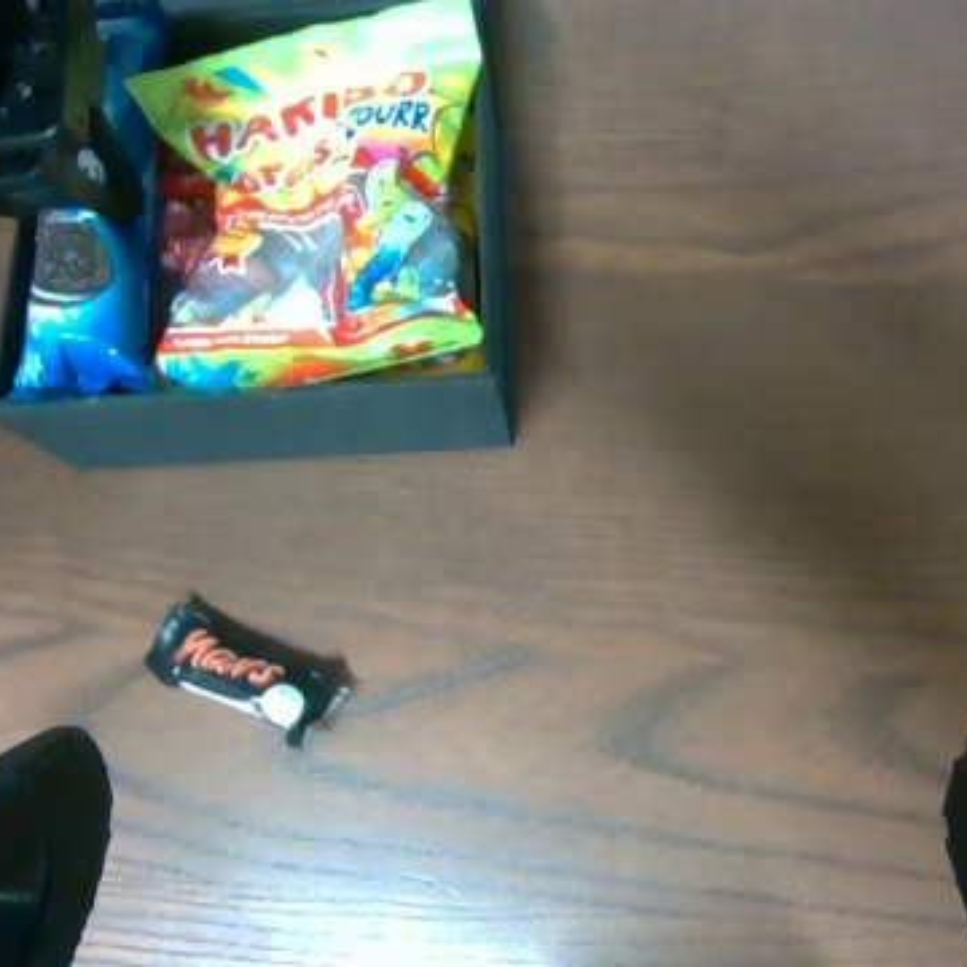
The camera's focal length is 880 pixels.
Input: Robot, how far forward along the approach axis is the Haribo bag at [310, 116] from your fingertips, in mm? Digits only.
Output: 308
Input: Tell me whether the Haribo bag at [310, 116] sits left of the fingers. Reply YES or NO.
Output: YES
